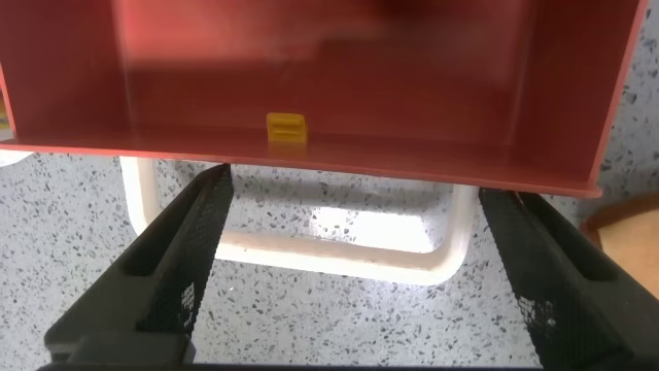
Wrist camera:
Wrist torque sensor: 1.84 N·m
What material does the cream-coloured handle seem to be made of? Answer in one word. Plastic
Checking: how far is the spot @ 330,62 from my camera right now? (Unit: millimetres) 135
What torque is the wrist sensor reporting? 1.84 N·m
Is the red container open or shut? The red container is open, with its inside visible.
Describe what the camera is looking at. A red container with a small yellow piece on it fills the top of the view, and a cream handle extends below it. They are above a speckled grey surface, with dark gripper fingers on either side. Part of a tan object shows at the right edge.
